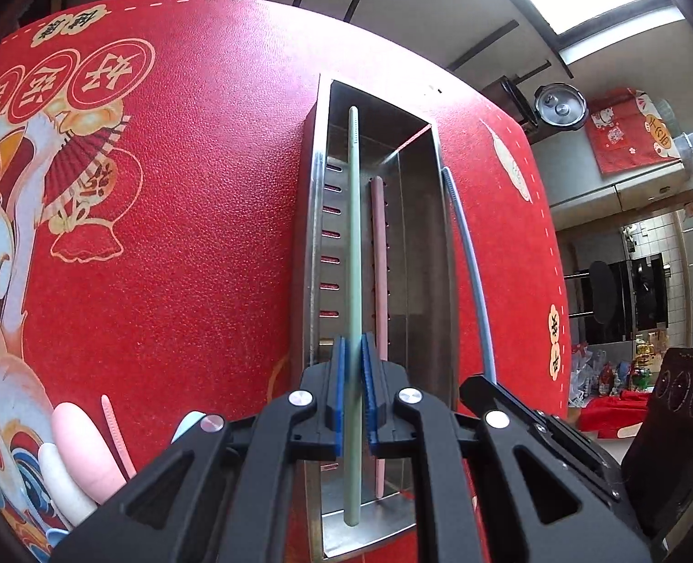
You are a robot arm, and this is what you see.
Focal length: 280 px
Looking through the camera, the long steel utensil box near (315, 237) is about twelve centimetres away.
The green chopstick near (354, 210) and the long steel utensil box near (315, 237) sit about three centimetres from each other.
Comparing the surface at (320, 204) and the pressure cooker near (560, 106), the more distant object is the pressure cooker near (560, 106).
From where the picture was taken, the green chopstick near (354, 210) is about fourteen centimetres away.
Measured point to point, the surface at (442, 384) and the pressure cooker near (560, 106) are one hundred forty-six centimetres apart.
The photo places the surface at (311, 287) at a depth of twelve centimetres.
